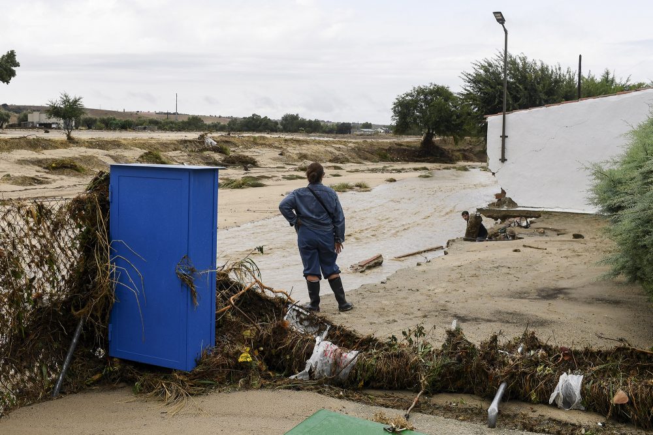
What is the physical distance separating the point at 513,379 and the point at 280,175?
33919 millimetres

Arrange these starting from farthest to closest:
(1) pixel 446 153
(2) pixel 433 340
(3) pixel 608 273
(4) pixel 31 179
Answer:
1. (1) pixel 446 153
2. (4) pixel 31 179
3. (3) pixel 608 273
4. (2) pixel 433 340

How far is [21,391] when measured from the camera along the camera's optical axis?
4.93 m

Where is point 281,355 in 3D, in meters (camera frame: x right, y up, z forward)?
(-0.39, -1.19, 5.68)

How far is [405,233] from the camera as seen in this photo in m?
18.9

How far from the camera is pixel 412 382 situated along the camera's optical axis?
539 cm

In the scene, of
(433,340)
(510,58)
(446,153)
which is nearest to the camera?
(433,340)

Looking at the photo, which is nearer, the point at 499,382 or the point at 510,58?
the point at 499,382

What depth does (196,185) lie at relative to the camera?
511 centimetres

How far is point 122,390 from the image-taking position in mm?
5207

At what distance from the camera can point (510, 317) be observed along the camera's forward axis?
7.57 meters

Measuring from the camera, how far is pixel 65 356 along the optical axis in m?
5.22

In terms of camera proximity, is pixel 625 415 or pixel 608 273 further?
pixel 608 273

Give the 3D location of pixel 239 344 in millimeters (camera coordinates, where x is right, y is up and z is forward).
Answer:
(-749, -1097, 5703)

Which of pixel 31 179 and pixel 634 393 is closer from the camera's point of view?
pixel 634 393

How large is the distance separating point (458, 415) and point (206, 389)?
193cm

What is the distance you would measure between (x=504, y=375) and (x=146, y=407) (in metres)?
2.72

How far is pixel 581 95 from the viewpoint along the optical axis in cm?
3525

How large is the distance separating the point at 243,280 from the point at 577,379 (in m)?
3.12

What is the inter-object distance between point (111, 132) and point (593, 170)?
5919cm

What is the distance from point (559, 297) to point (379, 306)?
2375 mm

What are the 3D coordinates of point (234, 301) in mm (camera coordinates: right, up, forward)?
(-881, -803, 6277)

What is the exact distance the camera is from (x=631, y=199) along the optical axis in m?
7.06
